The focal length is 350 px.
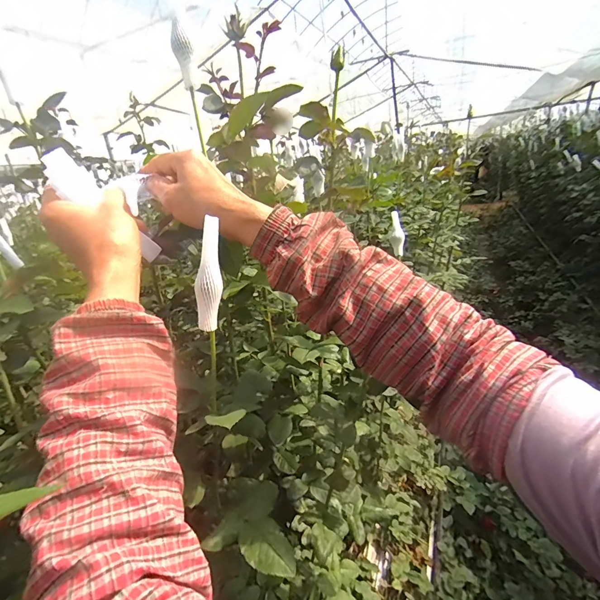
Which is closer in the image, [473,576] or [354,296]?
[354,296]

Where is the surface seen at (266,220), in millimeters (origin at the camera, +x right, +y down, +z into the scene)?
(-31, -74, 325)

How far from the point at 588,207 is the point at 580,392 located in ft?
8.36

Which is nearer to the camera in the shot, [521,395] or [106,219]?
[521,395]

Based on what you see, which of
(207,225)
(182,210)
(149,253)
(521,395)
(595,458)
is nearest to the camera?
(595,458)

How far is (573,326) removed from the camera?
80.71 inches

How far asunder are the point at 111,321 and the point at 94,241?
87 mm

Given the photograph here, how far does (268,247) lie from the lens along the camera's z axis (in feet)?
1.08

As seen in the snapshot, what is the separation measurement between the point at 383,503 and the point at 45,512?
36.24 inches

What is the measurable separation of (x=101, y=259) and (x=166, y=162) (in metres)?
0.13

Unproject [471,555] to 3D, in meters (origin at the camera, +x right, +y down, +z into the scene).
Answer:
(0.563, 0.839, 1.145)

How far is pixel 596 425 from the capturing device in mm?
220

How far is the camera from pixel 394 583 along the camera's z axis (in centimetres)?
100.2

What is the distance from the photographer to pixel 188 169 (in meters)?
0.34

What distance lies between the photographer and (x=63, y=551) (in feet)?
0.64

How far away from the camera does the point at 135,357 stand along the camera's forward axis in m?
0.27

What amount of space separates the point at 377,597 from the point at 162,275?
1.07 metres

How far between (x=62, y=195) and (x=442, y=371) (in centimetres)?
37.7

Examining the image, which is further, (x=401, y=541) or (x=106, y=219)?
(x=401, y=541)

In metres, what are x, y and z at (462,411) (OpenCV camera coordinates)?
(0.132, 0.090, 0.283)

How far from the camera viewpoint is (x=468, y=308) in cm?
30.8

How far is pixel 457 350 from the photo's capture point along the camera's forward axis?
0.29 m

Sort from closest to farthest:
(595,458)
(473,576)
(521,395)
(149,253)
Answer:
(595,458) < (521,395) < (149,253) < (473,576)
